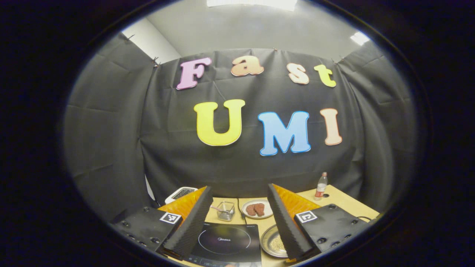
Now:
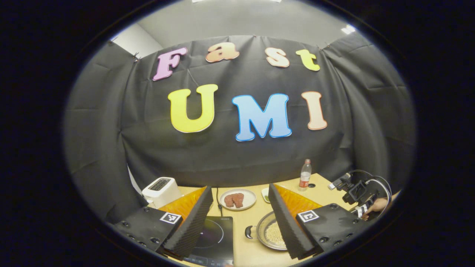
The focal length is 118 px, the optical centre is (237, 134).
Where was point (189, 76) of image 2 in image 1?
[215, 89]
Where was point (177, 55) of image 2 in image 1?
[201, 65]
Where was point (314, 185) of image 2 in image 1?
[328, 195]
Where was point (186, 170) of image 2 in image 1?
[209, 180]
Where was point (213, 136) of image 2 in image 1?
[238, 150]
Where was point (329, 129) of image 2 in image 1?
[343, 144]
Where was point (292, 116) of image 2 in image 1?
[311, 133]
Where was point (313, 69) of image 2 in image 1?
[330, 86]
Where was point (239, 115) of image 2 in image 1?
[264, 131]
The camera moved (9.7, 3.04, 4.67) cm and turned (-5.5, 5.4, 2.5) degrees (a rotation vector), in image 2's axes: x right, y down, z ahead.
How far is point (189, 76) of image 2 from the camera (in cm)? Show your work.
In image 1: (215, 89)
Lens distortion: too large to triangulate
Depth: about 75.1 cm
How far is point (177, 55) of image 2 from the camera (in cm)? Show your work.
In image 1: (201, 65)
Lens distortion: too large to triangulate
Depth: about 75.6 cm
